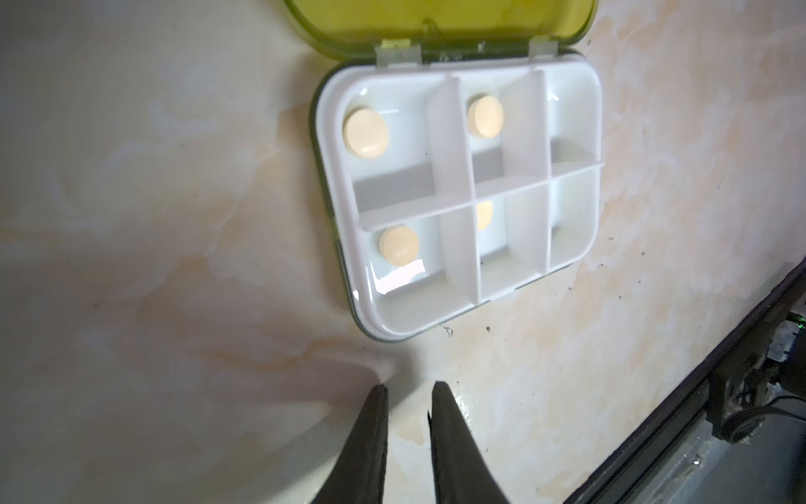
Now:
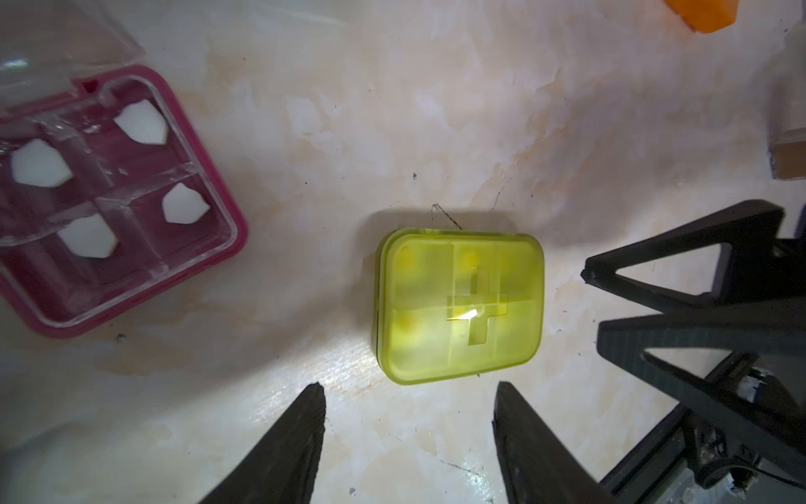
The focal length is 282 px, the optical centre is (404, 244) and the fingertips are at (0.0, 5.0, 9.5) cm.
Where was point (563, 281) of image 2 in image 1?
[615, 193]
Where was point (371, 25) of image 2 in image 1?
out of view
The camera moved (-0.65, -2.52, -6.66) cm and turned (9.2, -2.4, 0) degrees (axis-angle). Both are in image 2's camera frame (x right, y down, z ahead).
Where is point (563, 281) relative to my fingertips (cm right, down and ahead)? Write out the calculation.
Match in image 1: (615, 193)
Lens distortion: small
Corrected for the turn = (615, 193) rotated by (-9.2, 2.4, 0) degrees = (630, 238)
Disparity in x = 630 − 563 = 67 px
Pixels from centre = 630 − 404 = 226 px
Depth = (focal length × move right − pixels from centre × move ahead) / disparity = (282 × (-0.65) − 226 × (-6.66)) / 67 = (-183.3 − (-1505.16)) / 67 = 1321.86 / 67 = 19.7 cm
Right of the camera ≈ 11.1 cm
Down from the camera ≈ 2.4 cm
Offset = (right, down, depth) − fingertips = (11.1, 2.4, 19.7) − (0.0, 5.0, 9.5) = (11.1, -2.6, 10.2) cm
Is that point where the fingertips would close? no
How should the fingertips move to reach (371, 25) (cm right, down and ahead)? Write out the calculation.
Match in image 1: out of view, so can't triangulate
Estimated depth ≈ 13.7 cm
Right of the camera ≈ -1.6 cm
Down from the camera ≈ -10.0 cm
Offset = (right, down, depth) − fingertips = (-1.6, -10.0, 13.7) − (0.0, 5.0, 9.5) = (-1.6, -15.0, 4.2) cm
Is that point where the fingertips would close? no
